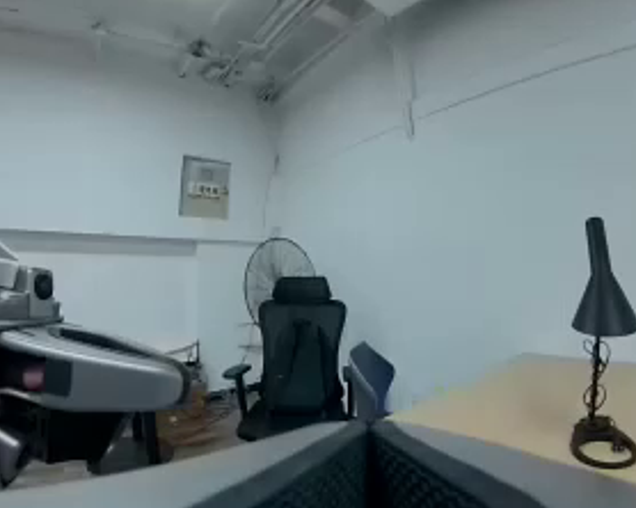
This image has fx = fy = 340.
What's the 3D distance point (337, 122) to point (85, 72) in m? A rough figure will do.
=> 2.3 m
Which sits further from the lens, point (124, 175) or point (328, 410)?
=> Point (124, 175)
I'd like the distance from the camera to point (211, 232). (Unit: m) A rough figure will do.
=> 3.3 m
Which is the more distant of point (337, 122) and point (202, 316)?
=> Point (202, 316)
